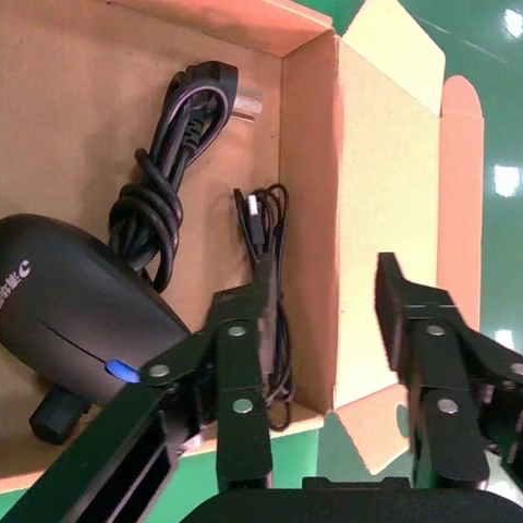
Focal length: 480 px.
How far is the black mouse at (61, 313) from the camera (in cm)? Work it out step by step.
Real size ≈ 5.7 cm
Endpoints: (21, 361), (112, 254)
Size in the image = √((112 − 21)² + (361 − 254)²) = 140 px
Distance = focal length × real size ÷ size in the image = 480 × 5.7 ÷ 140 = 19.5 cm
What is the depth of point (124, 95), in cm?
25.0
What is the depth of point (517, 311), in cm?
50.8
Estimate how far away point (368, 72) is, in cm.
34.6
